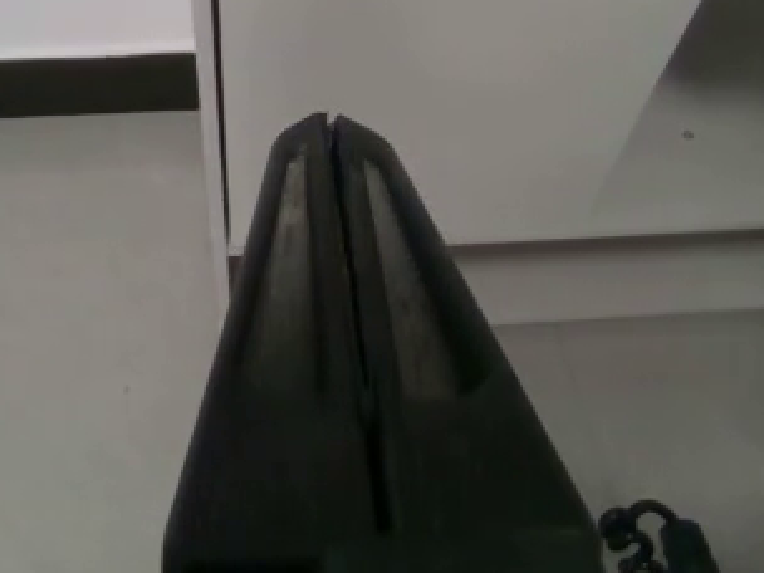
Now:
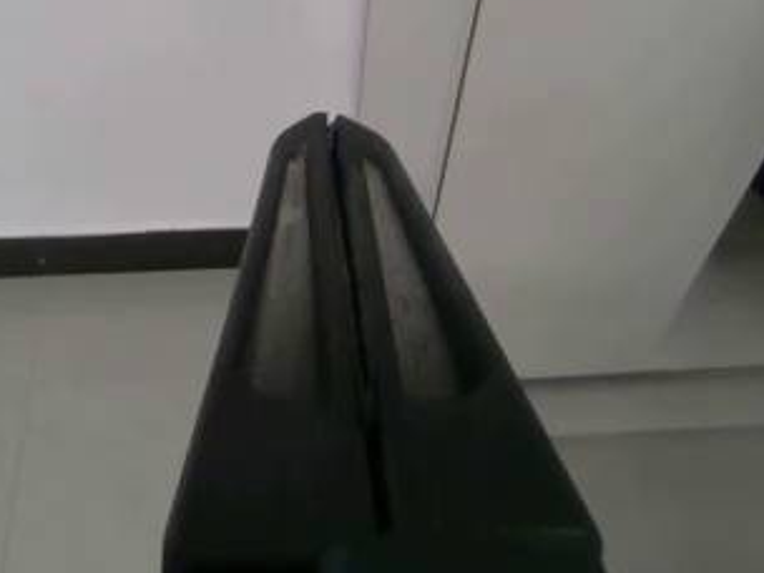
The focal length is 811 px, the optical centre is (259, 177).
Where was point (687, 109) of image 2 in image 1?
out of view
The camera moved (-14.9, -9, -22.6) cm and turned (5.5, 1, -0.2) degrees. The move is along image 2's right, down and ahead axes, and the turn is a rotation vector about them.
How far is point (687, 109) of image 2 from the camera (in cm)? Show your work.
Match in image 1: out of view, so can't triangulate
Estimated depth: about 49.2 cm
